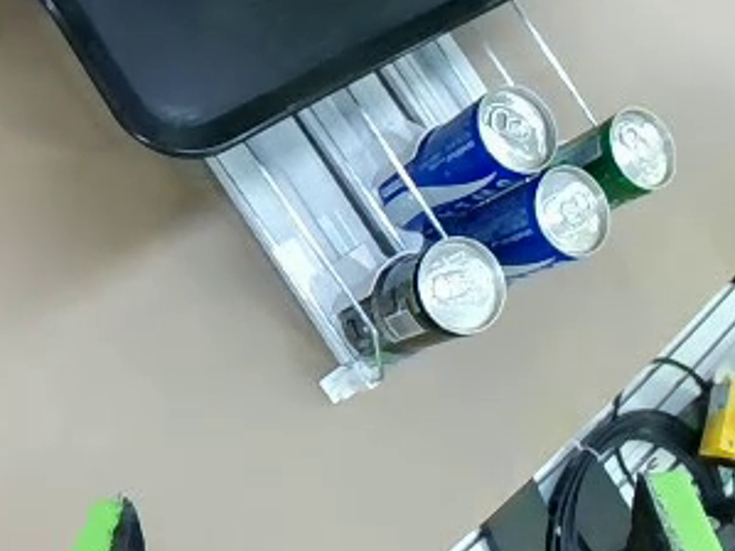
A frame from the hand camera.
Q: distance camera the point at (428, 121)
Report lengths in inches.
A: 24.4
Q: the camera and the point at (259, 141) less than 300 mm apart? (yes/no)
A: No
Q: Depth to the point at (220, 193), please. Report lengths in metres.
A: 0.555
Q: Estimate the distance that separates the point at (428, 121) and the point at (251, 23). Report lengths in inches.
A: 8.8
